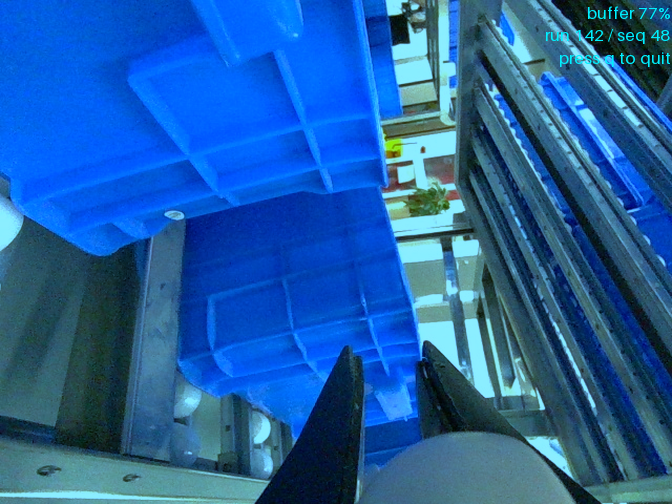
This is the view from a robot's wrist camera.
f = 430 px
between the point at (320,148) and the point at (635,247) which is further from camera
the point at (635,247)
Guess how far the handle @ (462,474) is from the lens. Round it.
approximately 7 cm
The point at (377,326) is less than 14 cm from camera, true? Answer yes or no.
no
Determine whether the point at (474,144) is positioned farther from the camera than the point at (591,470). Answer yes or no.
yes
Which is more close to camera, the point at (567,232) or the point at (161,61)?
the point at (161,61)
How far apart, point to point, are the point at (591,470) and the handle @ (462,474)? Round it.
approximately 98 cm
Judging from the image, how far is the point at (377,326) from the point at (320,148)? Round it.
approximately 13 cm
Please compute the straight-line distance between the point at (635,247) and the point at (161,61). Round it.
approximately 68 cm
